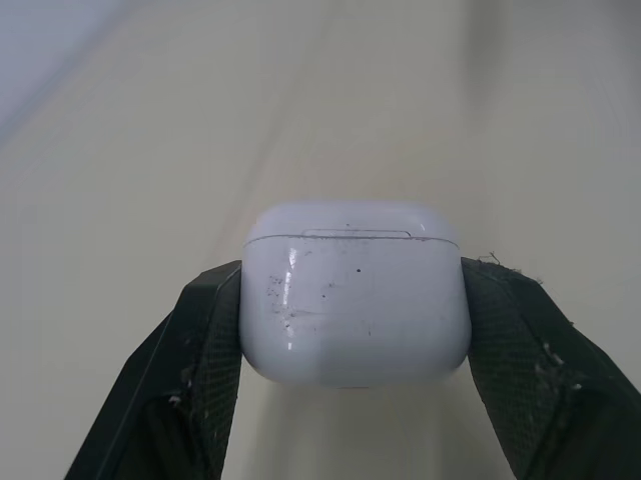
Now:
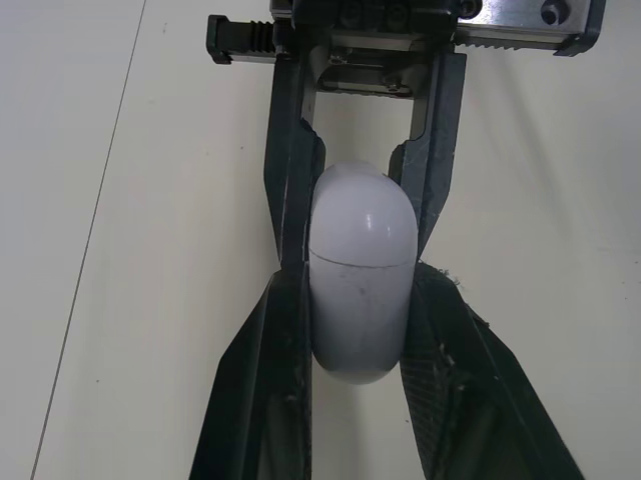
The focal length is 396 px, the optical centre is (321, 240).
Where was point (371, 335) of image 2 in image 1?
moved
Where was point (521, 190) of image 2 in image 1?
out of view
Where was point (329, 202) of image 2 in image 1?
moved
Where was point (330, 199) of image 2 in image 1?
moved
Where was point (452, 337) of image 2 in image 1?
on the gripper
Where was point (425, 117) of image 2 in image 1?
moved
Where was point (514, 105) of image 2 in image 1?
out of view
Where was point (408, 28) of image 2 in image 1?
moved
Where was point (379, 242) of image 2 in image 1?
moved
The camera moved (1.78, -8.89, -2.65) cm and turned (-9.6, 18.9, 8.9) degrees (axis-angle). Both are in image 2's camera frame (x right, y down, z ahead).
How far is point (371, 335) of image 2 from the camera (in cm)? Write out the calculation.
Same point in image 1: it moved, so can't triangulate
Estimated depth ≈ 7.4 cm
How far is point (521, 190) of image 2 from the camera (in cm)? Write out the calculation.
Same point in image 1: out of view, so can't triangulate
Estimated depth ≈ 22.9 cm
